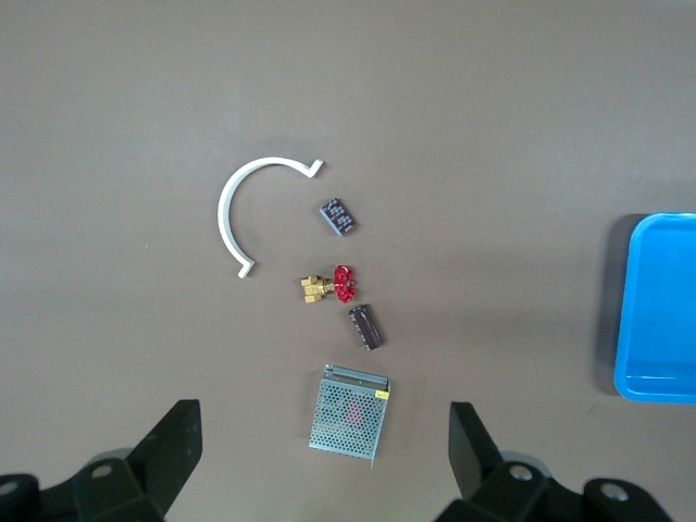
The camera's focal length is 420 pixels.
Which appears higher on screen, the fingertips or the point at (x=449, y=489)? The fingertips
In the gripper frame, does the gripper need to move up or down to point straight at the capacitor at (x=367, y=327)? Down
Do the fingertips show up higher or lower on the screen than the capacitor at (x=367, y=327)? Lower
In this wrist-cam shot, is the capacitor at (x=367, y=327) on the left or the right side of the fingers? right
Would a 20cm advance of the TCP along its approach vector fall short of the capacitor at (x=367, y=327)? Yep
